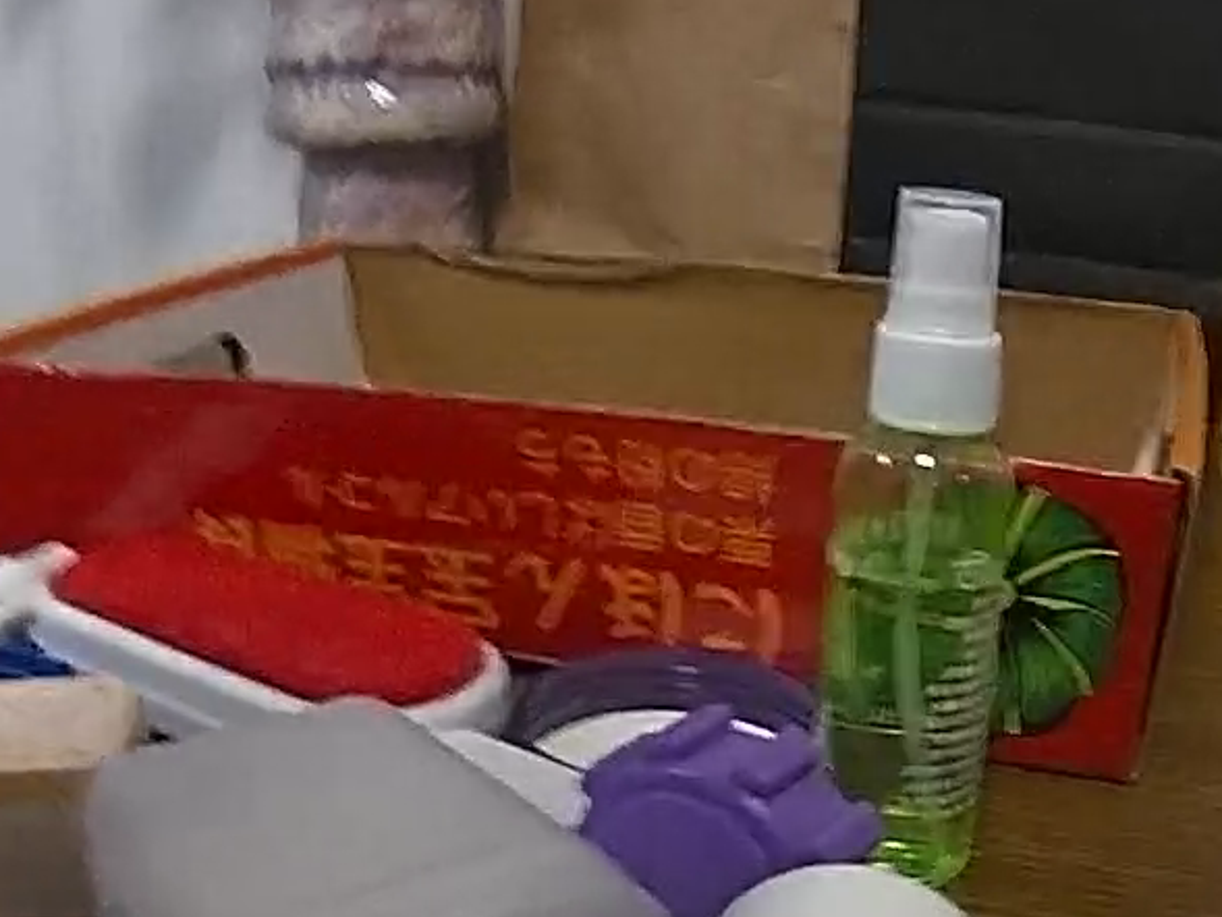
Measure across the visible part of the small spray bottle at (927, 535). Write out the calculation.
Physical span ~ 3.1 cm
Edges: (832, 528), (1004, 542)
Apparent span = sqrt((1004 - 832)**2 + (542 - 528)**2) = 173 px
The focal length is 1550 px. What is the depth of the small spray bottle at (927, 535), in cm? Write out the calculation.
Distance from the camera = focal length * physical span / apparent span = 1550 * 3.1 / 173 = 27.8 cm
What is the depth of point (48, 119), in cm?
102.9
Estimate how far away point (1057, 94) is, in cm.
63.8
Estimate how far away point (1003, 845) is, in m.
0.308
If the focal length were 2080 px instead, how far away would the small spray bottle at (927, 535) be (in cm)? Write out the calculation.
Distance from the camera = focal length * physical span / apparent span = 2080 * 3.1 / 173 = 37.3 cm
